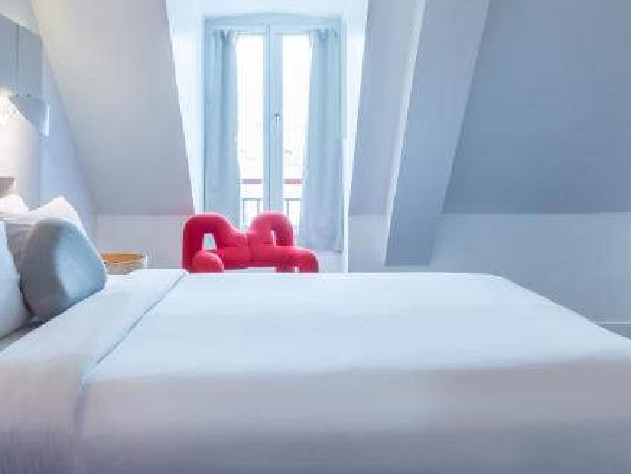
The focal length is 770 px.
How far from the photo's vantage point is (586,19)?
403 centimetres

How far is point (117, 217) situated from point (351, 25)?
81.7 inches

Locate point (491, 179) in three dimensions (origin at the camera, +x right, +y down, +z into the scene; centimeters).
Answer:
(113, -37, 502)

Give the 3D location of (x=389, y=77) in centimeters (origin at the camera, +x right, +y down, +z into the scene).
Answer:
(42, -92, 446)

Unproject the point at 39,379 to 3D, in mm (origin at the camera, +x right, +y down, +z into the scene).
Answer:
(-585, 300, 1614)

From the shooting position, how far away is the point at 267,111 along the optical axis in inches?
236

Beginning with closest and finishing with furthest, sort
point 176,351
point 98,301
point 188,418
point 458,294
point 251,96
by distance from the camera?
point 188,418
point 176,351
point 98,301
point 458,294
point 251,96

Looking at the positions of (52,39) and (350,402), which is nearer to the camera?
(350,402)

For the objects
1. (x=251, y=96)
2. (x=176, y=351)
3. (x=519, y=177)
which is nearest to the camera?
(x=176, y=351)

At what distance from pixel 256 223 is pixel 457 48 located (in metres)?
1.63

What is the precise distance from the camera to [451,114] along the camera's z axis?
4.18 metres

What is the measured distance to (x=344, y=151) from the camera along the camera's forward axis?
5.55m

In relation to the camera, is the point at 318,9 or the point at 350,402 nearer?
the point at 350,402

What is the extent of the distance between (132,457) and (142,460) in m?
0.02

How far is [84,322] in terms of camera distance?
2059 millimetres

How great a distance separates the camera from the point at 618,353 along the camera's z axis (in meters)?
1.85

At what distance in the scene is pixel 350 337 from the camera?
82.2 inches

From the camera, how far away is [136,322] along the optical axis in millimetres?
2278

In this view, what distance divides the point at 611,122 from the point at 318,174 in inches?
85.0

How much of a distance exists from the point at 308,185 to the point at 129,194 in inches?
55.4

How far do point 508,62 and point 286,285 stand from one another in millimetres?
2007

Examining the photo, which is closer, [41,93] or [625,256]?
[41,93]

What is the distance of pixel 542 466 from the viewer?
1.65 meters
